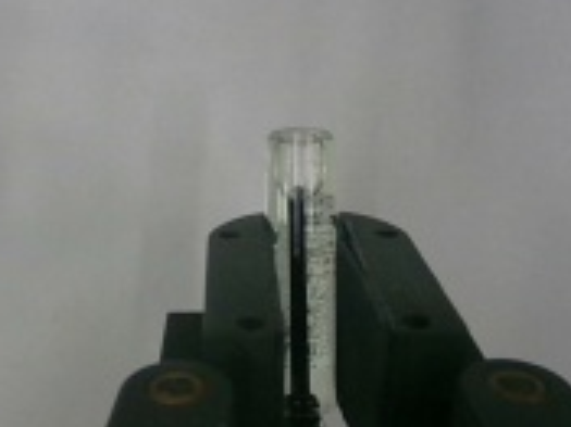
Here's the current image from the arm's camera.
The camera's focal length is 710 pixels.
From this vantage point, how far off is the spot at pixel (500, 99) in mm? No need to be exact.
158 mm
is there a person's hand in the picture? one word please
no
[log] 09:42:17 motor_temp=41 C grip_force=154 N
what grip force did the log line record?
the log recorded a grip force of 154 N.
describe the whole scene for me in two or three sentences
two dark gripper jaws come up from the bottom of the photo with a clear, see-through tube standing between them. a thin dark rod shows in front of or inside the tube. the background is a plain, pale grey surface with soft shading.
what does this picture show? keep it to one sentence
it shows a clear tube between the two dark jaws of a gripper, against a plain light grey background.
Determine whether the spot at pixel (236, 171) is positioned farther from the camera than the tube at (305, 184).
Yep
